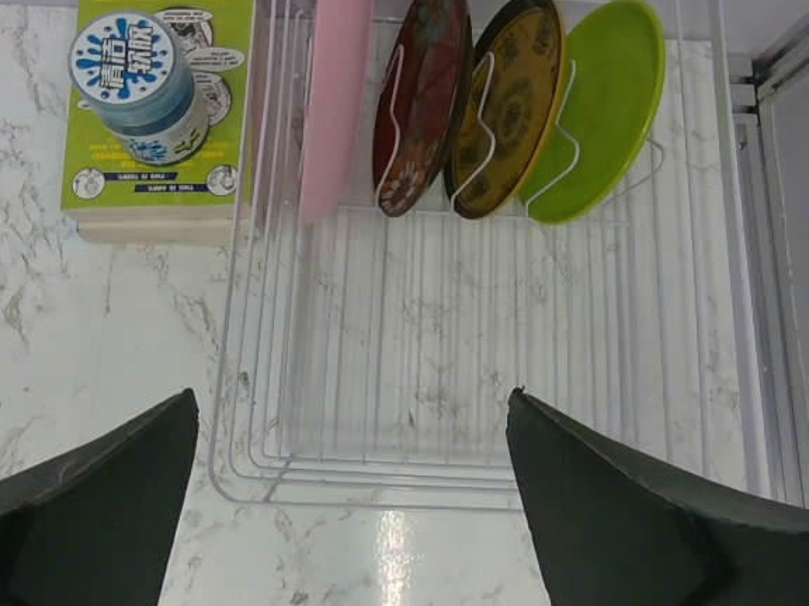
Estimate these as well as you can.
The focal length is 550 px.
Along the approach axis, how far is the red patterned round plate at (419, 98) ahead of the jaws in millimetres? Number only.
=> 279
does the gripper's pointing line pass within 30 mm of the plain pink round plastic plate at (339, 105)
=> yep
How far must the end effector move forward until its tips are level with the plain lime green round plate at (601, 105) in millimetres? Number only.
=> 270
In the left-right direction, how far is the flat green-yellow printed box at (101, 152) from the fingers in millimetres?
=> left: 172
How far should the hand move laterally to line up with the red patterned round plate at (419, 98) in millimetres?
=> right: 46
If the gripper were to line up with the yellow patterned round plate at (511, 98), would it shift left or right?
=> right
